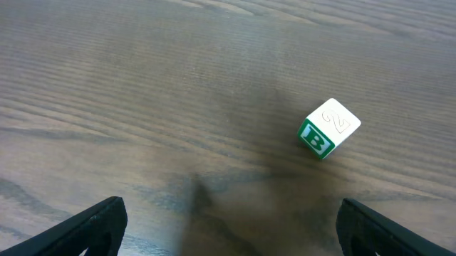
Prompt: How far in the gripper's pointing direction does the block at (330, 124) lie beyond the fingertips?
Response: 8.5 centimeters.

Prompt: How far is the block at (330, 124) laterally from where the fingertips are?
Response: Right by 7.5 centimeters.

